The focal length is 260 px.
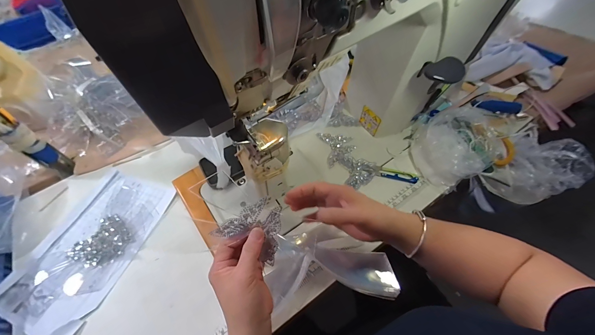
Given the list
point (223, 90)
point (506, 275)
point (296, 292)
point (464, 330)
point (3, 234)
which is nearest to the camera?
point (223, 90)

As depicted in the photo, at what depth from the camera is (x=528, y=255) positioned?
32.4cm

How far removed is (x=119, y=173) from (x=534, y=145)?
2.886ft

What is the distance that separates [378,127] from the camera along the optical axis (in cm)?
53.5

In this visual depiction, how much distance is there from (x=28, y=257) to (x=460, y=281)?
2.379 feet

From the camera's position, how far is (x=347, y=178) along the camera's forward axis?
51.2 cm

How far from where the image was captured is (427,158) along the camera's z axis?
0.494 m

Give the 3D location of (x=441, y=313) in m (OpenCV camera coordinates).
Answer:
(0.156, 0.158, 0.278)

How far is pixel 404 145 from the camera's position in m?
0.550

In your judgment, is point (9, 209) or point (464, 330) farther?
point (9, 209)

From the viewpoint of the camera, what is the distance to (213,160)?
450 mm

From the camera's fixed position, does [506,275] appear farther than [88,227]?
No

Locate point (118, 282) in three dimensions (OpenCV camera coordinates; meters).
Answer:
(-0.308, 0.198, 0.441)

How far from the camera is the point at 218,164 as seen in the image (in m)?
0.449

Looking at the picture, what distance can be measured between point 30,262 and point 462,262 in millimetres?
714

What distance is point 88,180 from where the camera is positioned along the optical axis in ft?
1.859

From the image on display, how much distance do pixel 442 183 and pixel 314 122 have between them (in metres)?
0.286

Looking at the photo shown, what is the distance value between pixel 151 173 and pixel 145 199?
0.071m

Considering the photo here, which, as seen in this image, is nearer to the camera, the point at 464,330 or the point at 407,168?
the point at 464,330

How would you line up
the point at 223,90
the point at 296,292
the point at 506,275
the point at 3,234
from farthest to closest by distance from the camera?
the point at 3,234 → the point at 296,292 → the point at 506,275 → the point at 223,90

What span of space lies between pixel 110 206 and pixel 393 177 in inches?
22.74

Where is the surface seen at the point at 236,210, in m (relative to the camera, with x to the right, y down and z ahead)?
(-0.116, 0.080, 0.483)

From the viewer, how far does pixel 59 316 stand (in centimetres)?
40.8
